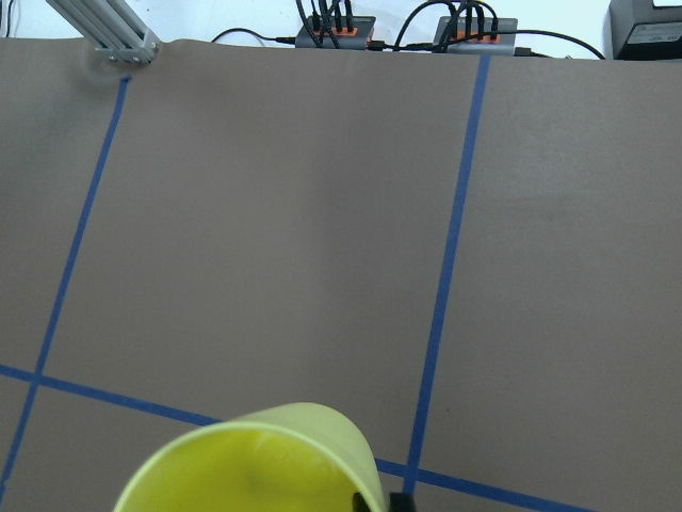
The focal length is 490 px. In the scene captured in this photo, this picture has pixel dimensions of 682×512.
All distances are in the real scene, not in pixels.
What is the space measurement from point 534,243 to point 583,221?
1.83 inches

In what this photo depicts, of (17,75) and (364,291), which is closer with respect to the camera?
(364,291)

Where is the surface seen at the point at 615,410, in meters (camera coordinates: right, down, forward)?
(0.221, 0.126, 0.396)

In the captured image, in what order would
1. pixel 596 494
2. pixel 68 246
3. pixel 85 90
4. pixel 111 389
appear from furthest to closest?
pixel 85 90 > pixel 68 246 > pixel 111 389 > pixel 596 494

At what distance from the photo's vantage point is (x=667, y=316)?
404 mm

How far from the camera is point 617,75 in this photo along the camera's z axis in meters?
0.458

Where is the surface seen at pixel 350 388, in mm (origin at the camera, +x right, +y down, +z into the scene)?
(8, 121, 444)

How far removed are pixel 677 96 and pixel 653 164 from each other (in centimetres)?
7.0

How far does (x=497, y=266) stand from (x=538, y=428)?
0.140 metres

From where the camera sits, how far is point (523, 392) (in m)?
0.414

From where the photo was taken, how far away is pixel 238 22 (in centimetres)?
68.0

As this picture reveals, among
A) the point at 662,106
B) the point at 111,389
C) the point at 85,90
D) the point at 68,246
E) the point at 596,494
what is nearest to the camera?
the point at 596,494

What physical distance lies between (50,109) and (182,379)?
0.375 meters

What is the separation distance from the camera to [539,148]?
1.504ft

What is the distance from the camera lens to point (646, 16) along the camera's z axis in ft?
1.641

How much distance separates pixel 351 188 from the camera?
48.9 cm

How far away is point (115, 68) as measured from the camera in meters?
0.587

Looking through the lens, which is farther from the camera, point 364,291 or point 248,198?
point 248,198

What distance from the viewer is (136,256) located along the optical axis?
1.713 feet

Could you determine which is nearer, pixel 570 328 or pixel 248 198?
pixel 570 328

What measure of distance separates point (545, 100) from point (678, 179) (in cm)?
13.5

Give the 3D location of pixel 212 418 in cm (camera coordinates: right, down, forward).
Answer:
(-12.1, 15.5, 46.4)

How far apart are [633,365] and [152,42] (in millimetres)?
592
